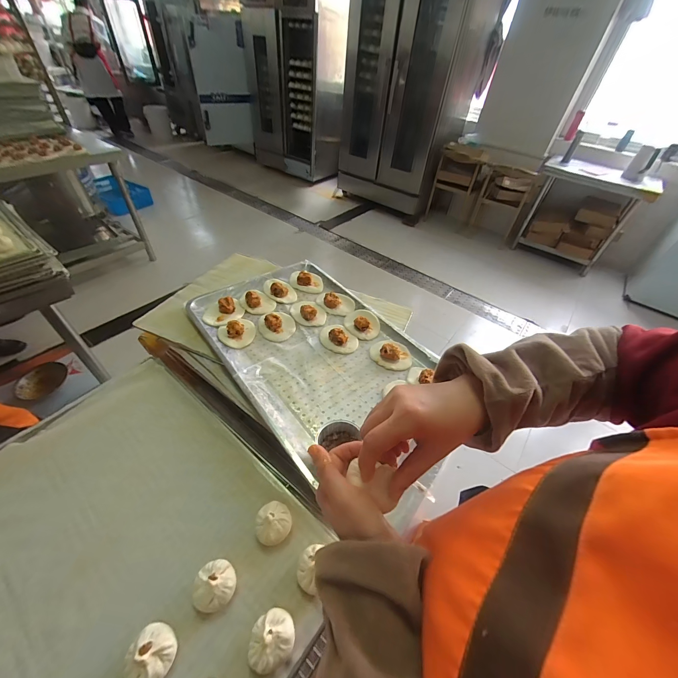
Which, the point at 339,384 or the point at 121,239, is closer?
the point at 339,384

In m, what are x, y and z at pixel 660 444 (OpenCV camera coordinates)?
(0.210, 0.069, 0.198)

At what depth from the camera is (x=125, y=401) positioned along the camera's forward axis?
0.601 m

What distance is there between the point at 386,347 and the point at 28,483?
679 millimetres

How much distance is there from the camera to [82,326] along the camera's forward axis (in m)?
1.875

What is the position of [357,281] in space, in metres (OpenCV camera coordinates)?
(0.144, -0.450, 2.378)

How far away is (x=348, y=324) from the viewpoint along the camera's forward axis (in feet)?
2.510

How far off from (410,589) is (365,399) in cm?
41.5

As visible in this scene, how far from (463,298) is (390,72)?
1.639 meters

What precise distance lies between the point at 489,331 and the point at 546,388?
1901 mm

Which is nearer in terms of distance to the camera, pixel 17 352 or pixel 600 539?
pixel 600 539

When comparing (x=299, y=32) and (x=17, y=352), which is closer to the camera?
(x=17, y=352)

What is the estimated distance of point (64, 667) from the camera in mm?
368

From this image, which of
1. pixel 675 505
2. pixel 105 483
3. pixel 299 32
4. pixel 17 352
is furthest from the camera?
pixel 299 32

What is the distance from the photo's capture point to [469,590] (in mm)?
188

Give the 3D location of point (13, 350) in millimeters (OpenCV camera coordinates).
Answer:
(-1530, 54, 1421)

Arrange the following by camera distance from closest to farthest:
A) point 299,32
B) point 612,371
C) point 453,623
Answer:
1. point 453,623
2. point 612,371
3. point 299,32

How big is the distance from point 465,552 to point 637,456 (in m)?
0.127

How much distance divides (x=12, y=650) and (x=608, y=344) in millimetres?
775

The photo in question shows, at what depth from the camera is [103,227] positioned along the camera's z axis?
1.893 meters

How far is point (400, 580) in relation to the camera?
219 mm

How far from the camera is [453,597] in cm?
19.2

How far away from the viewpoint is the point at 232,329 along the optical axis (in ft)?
2.223
